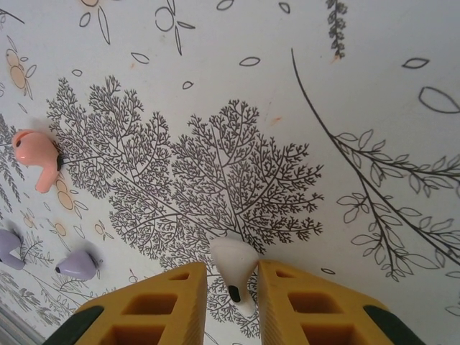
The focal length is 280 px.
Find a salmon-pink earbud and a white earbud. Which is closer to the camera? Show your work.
Salmon-pink earbud: at (36, 154), depth ≈ 11.9 cm
White earbud: at (233, 262), depth ≈ 8.7 cm
Comparison: 8.7 < 11.9
Closer to the camera: white earbud
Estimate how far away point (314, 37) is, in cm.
6.5
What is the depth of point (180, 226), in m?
0.109
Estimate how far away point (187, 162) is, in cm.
9.6
